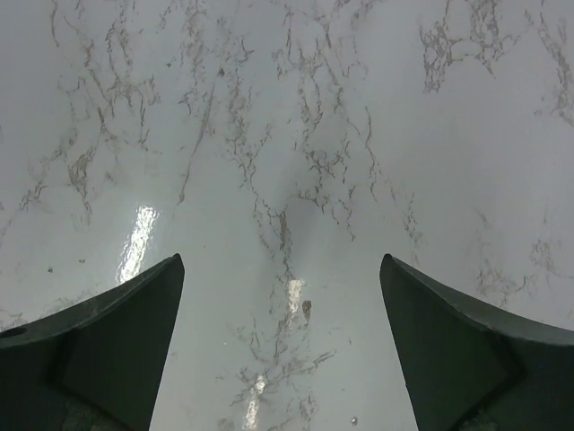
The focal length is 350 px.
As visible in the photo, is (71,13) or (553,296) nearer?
(71,13)

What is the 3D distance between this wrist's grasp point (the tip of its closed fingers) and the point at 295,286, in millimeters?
114

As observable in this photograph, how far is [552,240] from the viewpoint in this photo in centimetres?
27.0

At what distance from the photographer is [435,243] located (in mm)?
264

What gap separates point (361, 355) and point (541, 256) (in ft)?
0.52

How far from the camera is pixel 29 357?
0.06 meters

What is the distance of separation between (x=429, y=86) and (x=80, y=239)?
277 mm

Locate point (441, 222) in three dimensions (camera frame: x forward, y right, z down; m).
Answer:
(0.264, 0.118, 0.004)

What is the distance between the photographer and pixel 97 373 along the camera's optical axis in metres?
0.08

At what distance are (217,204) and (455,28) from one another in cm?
21.9

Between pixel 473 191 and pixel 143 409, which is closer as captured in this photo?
pixel 143 409

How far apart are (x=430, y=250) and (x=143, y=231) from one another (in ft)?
0.69

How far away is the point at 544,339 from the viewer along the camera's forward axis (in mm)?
63

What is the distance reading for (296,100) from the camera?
25.3cm

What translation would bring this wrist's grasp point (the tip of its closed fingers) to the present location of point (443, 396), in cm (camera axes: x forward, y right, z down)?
(-5.7, 4.4, 2.7)

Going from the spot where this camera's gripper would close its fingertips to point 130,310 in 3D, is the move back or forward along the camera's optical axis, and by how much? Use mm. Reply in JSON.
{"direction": "back", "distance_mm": 50}

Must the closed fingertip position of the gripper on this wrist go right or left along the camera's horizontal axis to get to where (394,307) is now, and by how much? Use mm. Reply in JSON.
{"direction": "right", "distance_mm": 43}

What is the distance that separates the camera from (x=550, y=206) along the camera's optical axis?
26.9cm

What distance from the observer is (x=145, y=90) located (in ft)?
0.81

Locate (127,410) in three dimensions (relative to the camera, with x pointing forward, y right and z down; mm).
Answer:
(96, -44, 54)

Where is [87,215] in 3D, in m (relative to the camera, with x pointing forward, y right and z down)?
(0.246, -0.140, 0.000)

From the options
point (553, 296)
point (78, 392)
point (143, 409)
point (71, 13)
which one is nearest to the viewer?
point (78, 392)

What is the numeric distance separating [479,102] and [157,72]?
0.24m

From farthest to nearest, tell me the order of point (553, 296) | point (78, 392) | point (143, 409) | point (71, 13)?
point (553, 296) > point (71, 13) > point (143, 409) > point (78, 392)

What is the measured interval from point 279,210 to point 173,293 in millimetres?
130

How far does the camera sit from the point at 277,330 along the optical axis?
0.26 m

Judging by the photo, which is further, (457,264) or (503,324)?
(457,264)
